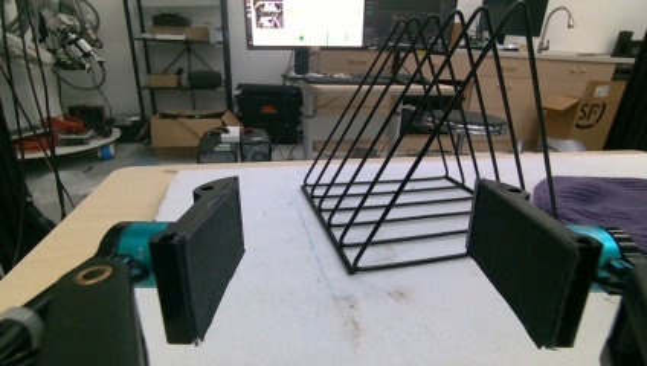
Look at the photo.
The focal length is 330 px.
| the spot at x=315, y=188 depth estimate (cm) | 36.1 |
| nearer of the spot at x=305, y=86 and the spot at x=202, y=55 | spot at x=305, y=86 |
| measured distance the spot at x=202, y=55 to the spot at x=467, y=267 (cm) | 324.6 |
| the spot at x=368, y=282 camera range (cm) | 22.8 |
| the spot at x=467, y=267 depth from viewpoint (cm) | 24.8 |
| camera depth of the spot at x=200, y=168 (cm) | 46.8 |
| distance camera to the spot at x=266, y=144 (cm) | 172.4 |
